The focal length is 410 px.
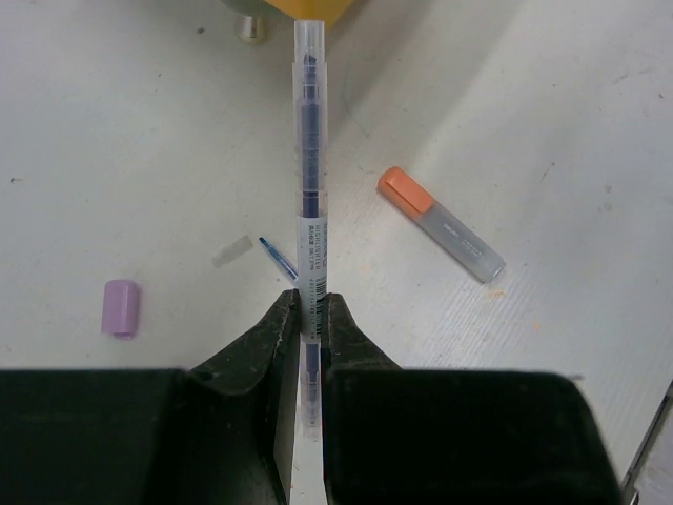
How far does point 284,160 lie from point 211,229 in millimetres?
83

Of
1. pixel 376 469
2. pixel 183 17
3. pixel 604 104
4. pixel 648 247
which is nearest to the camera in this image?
pixel 376 469

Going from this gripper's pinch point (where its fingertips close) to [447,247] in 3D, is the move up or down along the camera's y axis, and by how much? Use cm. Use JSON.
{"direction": "up", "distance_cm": 2.3}

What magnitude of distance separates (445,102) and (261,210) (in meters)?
0.183

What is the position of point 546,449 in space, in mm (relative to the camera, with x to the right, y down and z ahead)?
(16, 14, 30)

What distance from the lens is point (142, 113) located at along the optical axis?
1.169 feet

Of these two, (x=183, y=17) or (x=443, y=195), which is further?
(x=183, y=17)

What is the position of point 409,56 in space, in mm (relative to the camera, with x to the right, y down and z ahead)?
(72, -177, 363)

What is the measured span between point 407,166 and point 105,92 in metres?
0.272

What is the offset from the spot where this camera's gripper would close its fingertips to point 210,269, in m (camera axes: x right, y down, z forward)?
(-0.088, -0.006, 0.179)

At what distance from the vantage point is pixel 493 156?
1.127ft

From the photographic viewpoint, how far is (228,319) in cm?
32.1

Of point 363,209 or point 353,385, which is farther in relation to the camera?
point 363,209

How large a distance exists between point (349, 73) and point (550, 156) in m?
0.185

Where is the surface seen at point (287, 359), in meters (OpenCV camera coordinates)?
(-0.009, 0.022, 0.087)

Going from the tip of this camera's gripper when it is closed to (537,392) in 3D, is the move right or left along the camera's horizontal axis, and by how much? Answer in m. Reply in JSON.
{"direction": "right", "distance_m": 0.022}

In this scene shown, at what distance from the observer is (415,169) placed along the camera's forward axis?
13.48 inches

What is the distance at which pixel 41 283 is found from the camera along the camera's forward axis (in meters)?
0.329

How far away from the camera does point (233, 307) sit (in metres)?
0.322

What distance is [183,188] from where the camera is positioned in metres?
0.342

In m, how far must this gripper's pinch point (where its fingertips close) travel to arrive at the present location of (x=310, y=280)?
0.016

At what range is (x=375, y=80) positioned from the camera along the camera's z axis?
0.359m

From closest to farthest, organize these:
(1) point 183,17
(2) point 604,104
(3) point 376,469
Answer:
(3) point 376,469 → (2) point 604,104 → (1) point 183,17

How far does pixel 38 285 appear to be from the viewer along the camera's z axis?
32.8cm

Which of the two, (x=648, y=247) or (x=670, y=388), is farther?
(x=648, y=247)

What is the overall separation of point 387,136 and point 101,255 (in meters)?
0.255

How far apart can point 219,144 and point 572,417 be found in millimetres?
353
